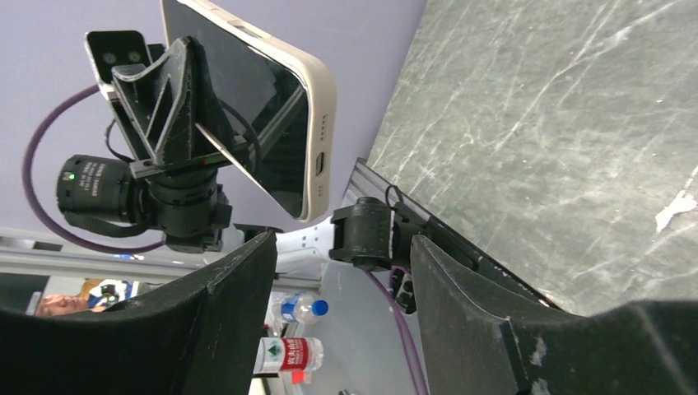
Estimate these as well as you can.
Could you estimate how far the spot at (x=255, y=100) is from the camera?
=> Maybe 161 millimetres.
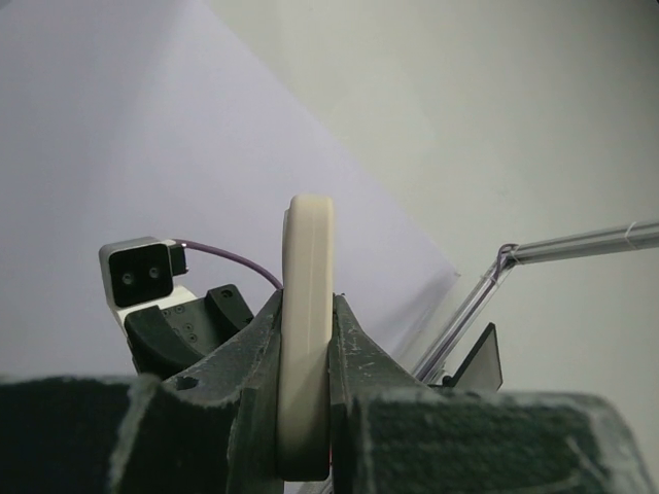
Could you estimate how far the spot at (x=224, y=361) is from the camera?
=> Maybe 88 millimetres.
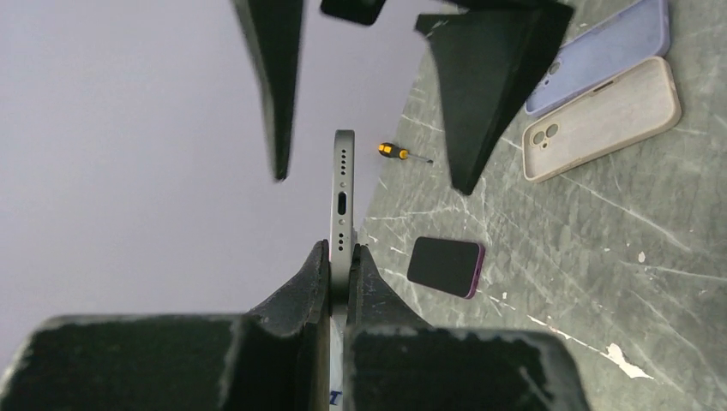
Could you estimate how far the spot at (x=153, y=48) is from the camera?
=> Maybe 635 millimetres.
